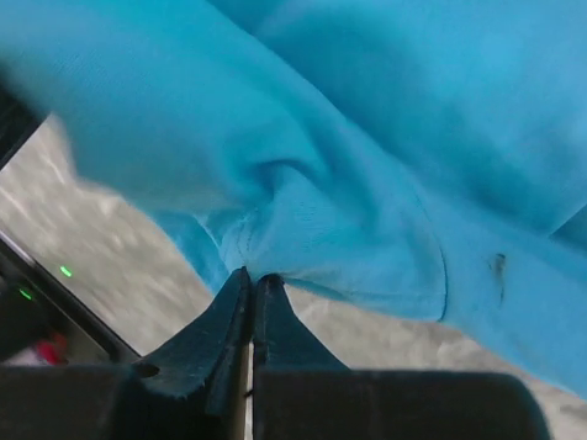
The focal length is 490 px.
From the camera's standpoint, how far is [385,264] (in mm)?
143

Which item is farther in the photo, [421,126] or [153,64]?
[421,126]

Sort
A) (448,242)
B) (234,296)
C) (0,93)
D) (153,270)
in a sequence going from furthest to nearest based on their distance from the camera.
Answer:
(153,270) → (448,242) → (234,296) → (0,93)

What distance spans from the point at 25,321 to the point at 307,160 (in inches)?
14.27

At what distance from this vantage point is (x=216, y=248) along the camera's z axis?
0.17m

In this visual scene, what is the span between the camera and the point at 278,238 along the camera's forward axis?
144 millimetres

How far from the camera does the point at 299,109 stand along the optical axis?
15.6 cm

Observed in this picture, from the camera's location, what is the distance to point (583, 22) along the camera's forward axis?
0.451 ft

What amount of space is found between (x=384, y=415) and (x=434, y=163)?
0.496 feet

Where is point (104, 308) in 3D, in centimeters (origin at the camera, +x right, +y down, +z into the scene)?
(-15.4, 7.2, 38.8)

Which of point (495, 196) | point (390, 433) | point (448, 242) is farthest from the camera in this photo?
point (495, 196)

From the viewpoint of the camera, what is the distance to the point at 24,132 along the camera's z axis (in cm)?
9.8

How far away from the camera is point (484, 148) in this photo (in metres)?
0.16

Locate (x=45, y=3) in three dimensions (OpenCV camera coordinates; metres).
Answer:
(-0.063, -0.055, 0.119)

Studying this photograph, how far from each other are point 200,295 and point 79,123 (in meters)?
0.19

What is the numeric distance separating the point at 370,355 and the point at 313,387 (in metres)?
0.23

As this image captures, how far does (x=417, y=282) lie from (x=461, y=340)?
0.287 ft

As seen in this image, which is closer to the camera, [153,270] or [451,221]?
[451,221]

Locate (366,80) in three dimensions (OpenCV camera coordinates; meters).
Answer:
(0.027, -0.051, 0.177)

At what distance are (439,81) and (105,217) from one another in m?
0.25

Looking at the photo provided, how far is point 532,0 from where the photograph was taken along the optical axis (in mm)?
141

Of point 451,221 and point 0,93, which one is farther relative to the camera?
point 451,221

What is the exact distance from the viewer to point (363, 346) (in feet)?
0.81
